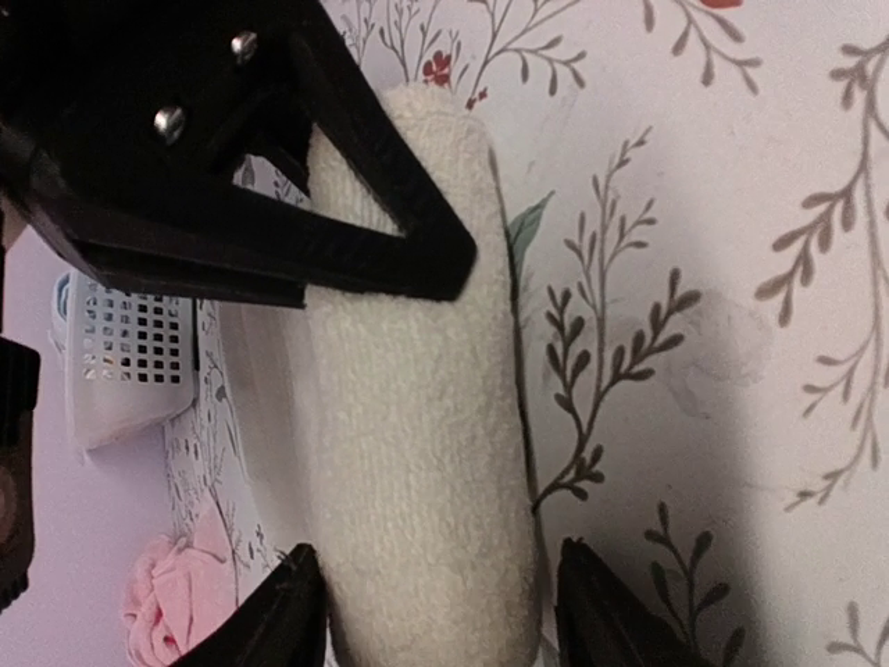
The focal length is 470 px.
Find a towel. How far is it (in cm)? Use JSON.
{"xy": [411, 452], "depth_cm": 8.6}
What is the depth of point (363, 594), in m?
0.080
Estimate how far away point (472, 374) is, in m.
0.093
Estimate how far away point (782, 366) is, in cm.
6.6
